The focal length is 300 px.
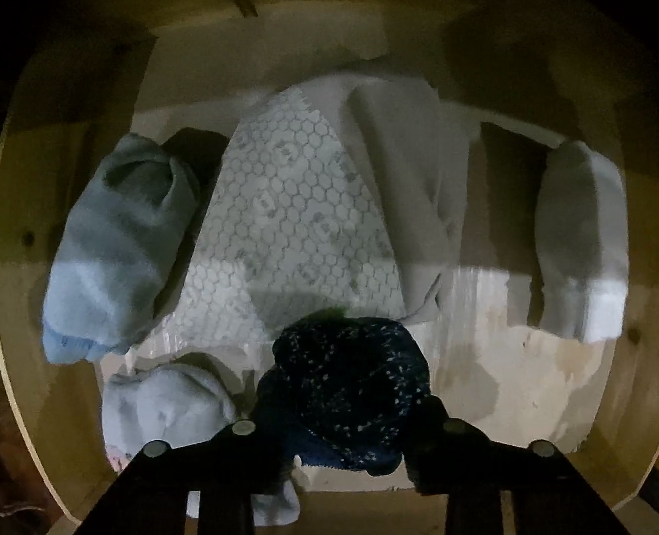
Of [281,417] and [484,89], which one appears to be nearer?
[281,417]

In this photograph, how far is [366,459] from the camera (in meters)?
0.080

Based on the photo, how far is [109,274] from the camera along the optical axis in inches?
3.48

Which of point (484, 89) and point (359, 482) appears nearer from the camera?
point (484, 89)

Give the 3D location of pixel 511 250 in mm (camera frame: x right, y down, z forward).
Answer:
(92, -10, 135)

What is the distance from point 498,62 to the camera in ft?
0.406

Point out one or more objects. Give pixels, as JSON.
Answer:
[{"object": "open wooden drawer", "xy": [648, 272]}]

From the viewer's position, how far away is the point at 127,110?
0.128 meters

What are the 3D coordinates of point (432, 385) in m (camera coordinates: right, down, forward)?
(0.052, 0.060, 0.141)

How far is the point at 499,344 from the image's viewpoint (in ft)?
0.456

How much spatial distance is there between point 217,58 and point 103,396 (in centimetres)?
20.2

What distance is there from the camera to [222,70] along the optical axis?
0.127 m

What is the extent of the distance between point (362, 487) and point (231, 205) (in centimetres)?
17.2

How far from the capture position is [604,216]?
0.088m

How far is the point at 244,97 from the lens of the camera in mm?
129

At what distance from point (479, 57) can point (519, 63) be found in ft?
0.094

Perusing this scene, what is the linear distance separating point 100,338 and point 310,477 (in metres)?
0.137

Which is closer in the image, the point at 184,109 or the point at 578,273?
the point at 578,273
